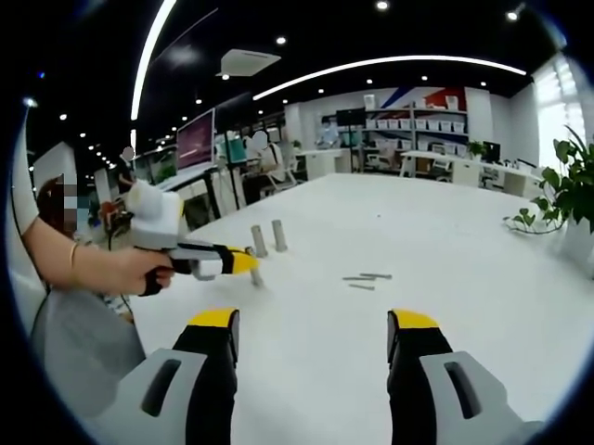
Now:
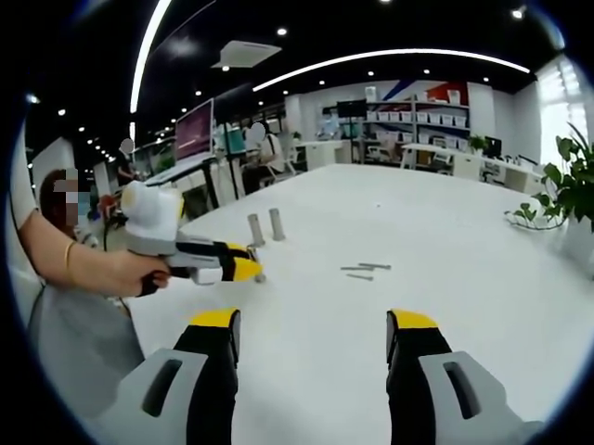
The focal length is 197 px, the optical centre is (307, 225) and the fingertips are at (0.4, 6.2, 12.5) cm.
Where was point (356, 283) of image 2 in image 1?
[357, 293]
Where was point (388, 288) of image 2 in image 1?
[389, 296]
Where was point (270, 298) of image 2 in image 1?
[270, 306]
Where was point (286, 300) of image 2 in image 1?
[287, 309]
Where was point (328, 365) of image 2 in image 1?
[328, 371]
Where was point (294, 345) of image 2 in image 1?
[295, 351]
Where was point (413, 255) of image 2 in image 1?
[413, 264]
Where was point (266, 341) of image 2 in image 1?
[267, 346]
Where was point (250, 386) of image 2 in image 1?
[249, 388]
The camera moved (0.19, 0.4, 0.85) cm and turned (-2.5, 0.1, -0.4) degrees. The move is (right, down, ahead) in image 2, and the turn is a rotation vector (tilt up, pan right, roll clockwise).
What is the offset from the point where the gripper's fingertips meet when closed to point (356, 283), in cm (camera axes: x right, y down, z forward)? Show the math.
Match in image 1: (357, 293)
Lens distortion: small
With the camera's turn undone = (357, 293) rotated by (2.5, -0.1, 0.4) degrees = (356, 284)
Parallax in y = 284 - 283 = 1 px, too small to triangulate
Depth ≈ 26.6 cm
Right of the camera ≈ 6.9 cm
Down from the camera ≈ 8.2 cm
Offset = (right, down, depth) - fingertips = (6.9, 8.2, 26.6) - (0.4, 6.2, 12.5) = (6.5, 2.0, 14.1) cm
Would the fingertips close on that exact spot? no
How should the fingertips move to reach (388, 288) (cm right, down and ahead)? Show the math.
Match in image 1: (389, 296)
Lens distortion: too large to triangulate
Depth ≈ 24.6 cm
Right of the camera ≈ 11.2 cm
Down from the camera ≈ 8.8 cm
Offset = (right, down, depth) - fingertips = (11.2, 8.8, 24.6) - (0.4, 6.2, 12.5) = (10.8, 2.6, 12.1) cm
Would the fingertips close on that exact spot? no
